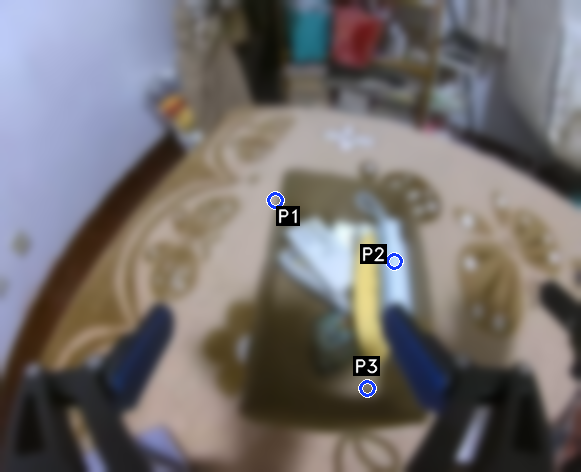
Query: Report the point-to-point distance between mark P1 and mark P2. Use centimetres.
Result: 21.3 cm
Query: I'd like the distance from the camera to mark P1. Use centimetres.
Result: 38.8 cm
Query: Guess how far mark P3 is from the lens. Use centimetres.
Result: 23.5 cm
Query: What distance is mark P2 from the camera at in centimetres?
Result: 23.4 cm
